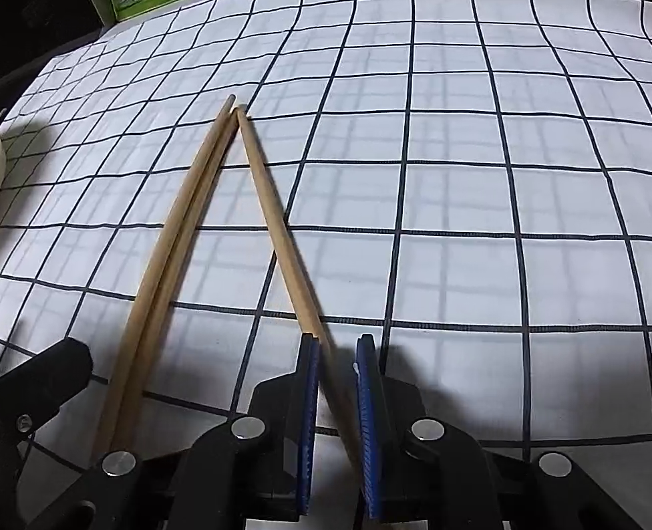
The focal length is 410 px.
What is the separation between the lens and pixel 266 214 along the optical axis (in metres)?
0.170

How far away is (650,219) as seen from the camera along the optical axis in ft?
0.426

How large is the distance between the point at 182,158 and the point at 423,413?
186 mm

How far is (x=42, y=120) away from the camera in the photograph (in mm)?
314

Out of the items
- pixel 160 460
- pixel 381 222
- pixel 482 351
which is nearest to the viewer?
pixel 160 460

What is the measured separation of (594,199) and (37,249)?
0.290 meters

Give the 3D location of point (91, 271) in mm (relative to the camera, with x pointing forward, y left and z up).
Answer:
(179, 116, -4)

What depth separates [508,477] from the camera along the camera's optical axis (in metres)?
0.067

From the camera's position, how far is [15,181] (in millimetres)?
260

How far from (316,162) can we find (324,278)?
6.4 centimetres

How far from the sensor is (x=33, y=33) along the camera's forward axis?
0.447m

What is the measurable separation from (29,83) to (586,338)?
68.7 cm

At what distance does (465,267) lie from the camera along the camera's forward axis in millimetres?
141

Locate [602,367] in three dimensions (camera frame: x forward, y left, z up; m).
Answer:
(0.108, -0.089, -0.034)

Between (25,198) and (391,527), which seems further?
(25,198)

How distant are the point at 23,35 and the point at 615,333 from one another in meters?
0.788

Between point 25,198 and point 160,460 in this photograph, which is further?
point 25,198

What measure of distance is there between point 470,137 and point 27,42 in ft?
2.287

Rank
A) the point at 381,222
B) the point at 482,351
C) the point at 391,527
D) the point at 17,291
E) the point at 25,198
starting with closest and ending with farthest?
the point at 391,527 → the point at 482,351 → the point at 381,222 → the point at 17,291 → the point at 25,198

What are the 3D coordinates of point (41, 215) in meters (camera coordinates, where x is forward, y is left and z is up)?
(0.222, 0.188, 0.031)

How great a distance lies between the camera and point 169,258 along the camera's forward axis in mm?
169

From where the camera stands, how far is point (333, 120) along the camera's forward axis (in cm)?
20.2

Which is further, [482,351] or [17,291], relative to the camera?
[17,291]
